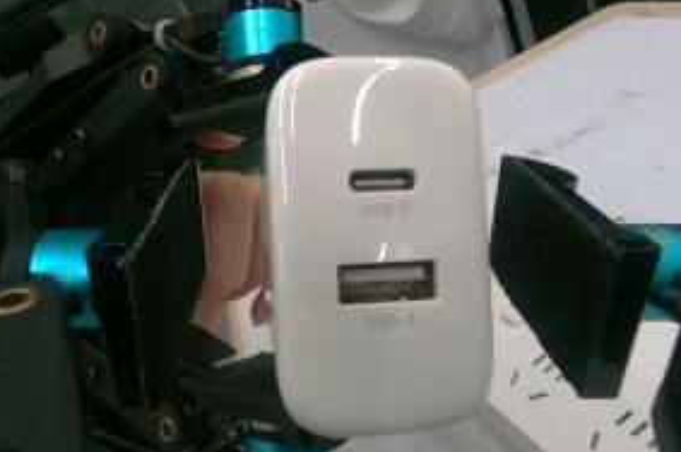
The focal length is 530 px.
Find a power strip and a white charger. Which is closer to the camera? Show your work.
Power strip: pixel (578, 438), depth ≈ 19.3 cm
White charger: pixel (374, 133), depth ≈ 6.8 cm
Comparison: 6.8 < 19.3
Answer: white charger
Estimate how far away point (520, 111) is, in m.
0.499
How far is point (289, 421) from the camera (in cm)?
8.5
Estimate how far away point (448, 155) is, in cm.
6.9
